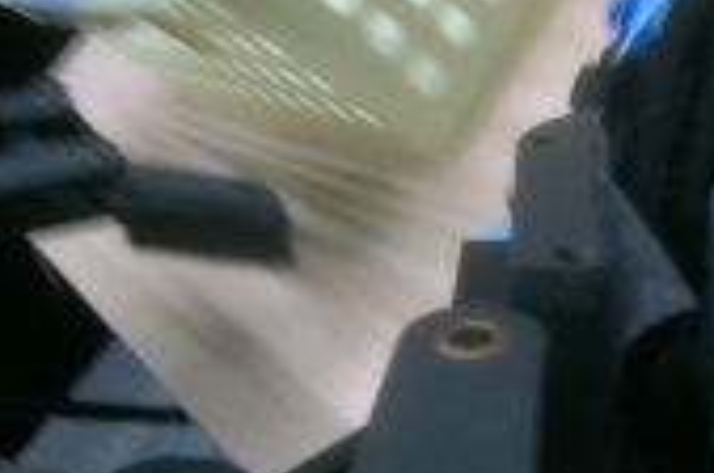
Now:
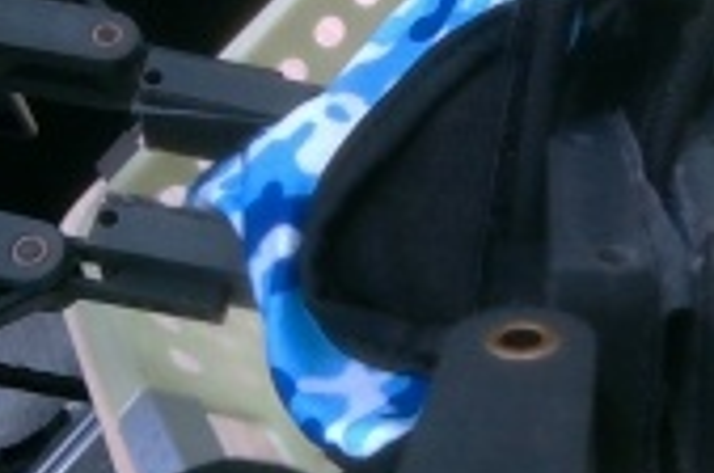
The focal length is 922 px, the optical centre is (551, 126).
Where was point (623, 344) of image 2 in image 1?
on the gripper
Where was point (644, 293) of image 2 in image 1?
on the gripper
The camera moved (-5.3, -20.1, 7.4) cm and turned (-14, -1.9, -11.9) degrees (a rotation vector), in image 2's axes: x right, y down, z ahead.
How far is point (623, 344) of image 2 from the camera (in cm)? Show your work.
Same point in image 1: it moves with the camera, so can't triangulate
Depth by eye ~ 7.6 cm
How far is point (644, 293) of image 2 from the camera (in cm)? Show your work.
Same point in image 1: it moves with the camera, so can't triangulate
Depth by eye ~ 7.5 cm
